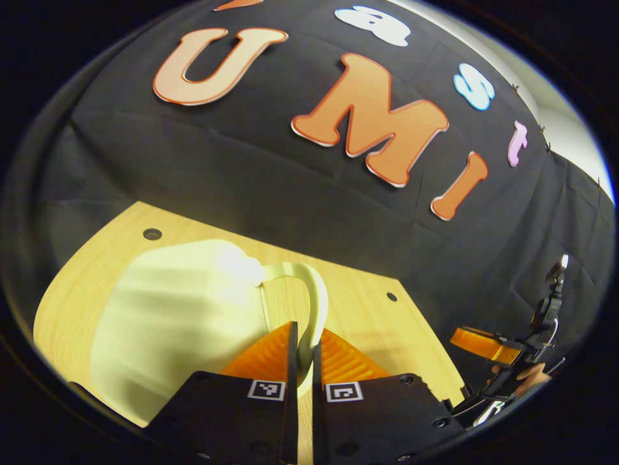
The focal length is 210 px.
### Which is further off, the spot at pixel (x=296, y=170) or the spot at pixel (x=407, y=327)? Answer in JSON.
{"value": "spot at pixel (x=407, y=327)"}

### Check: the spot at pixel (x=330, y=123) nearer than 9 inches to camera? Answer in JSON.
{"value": false}

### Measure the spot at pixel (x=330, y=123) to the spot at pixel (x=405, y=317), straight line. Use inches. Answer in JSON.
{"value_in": 30.9}

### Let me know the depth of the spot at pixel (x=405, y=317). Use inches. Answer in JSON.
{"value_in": 26.6}

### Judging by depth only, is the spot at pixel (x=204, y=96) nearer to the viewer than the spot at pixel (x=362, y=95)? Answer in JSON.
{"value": true}

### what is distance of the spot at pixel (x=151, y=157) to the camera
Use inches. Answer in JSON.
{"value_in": 16.5}

